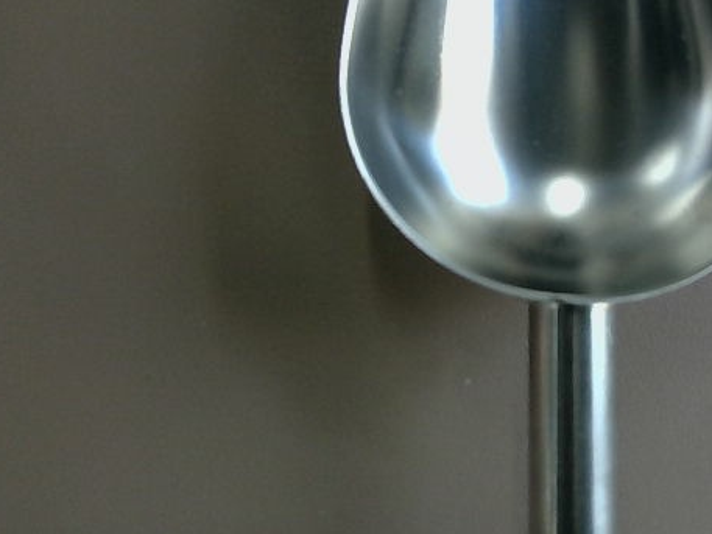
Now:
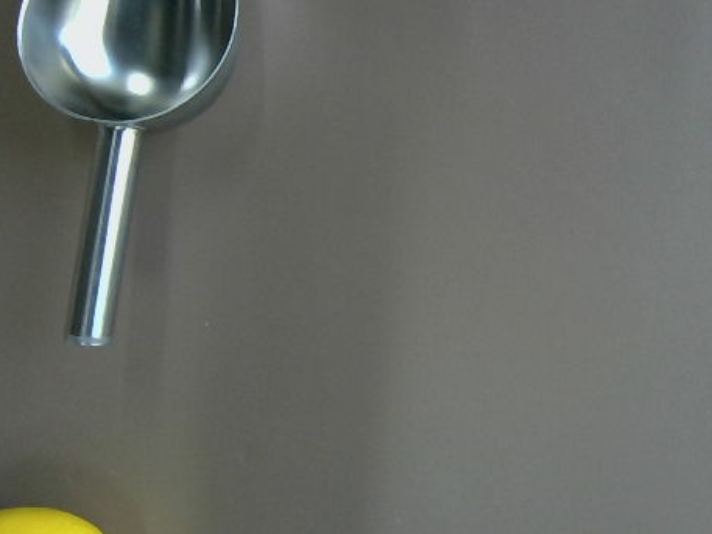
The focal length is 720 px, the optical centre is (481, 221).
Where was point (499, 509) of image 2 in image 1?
out of view
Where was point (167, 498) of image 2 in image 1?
out of view
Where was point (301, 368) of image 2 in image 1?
out of view
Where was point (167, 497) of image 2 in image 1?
out of view
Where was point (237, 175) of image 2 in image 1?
[683, 335]
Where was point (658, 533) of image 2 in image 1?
out of view
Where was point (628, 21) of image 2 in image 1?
out of view
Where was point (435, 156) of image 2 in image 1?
out of view
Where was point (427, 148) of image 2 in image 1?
out of view
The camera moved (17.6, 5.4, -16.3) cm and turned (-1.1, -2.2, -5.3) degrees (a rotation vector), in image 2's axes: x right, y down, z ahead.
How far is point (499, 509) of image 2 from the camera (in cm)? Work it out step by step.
Same point in image 1: out of view, so can't triangulate
Estimated depth ~ 35.4 cm
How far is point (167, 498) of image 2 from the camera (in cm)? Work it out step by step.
Same point in image 1: out of view, so can't triangulate
Estimated depth ~ 36.1 cm
